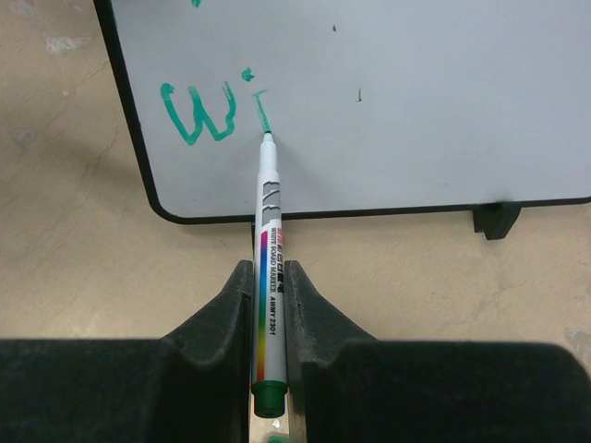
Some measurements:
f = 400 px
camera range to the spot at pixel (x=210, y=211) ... 23.5 cm.
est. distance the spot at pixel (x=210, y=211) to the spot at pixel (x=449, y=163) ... 14.0 cm.
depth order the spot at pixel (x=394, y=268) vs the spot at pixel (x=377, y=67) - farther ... The spot at pixel (x=394, y=268).
